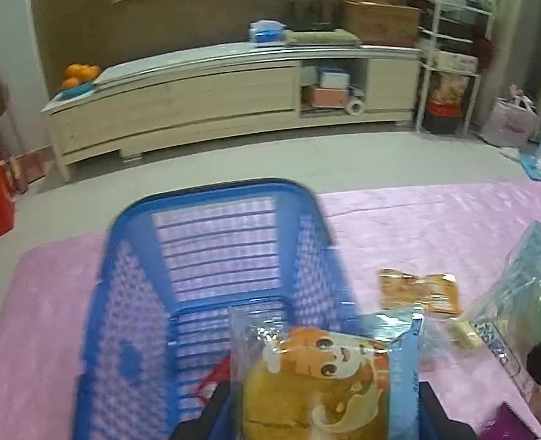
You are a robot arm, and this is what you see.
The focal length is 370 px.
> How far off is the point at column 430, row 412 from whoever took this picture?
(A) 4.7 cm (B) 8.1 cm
(B)
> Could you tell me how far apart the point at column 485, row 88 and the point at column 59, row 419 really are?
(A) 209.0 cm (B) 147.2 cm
(A)
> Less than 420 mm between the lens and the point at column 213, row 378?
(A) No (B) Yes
(B)
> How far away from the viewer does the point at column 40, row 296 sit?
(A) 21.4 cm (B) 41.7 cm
(B)
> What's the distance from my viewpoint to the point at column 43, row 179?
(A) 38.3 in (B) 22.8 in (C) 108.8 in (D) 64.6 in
(D)
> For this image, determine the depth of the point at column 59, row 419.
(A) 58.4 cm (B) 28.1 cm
(B)
